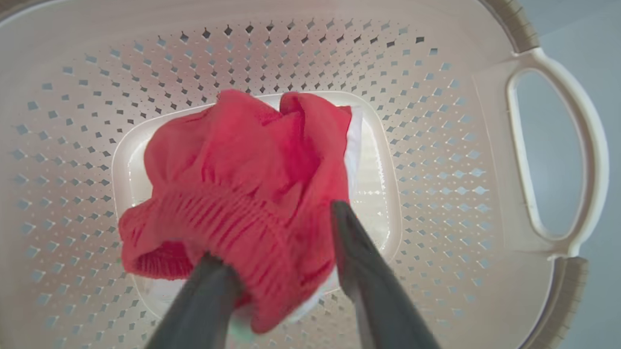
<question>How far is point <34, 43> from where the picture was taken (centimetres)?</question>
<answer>About 10.5 centimetres</answer>
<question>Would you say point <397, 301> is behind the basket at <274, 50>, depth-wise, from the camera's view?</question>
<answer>No</answer>
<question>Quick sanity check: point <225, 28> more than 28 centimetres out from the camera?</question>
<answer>No</answer>
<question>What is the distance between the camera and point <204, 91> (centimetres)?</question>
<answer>About 19.5 centimetres</answer>
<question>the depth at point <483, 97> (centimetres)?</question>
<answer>About 15.3 centimetres</answer>
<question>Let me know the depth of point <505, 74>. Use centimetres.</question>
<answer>About 14.0 centimetres</answer>
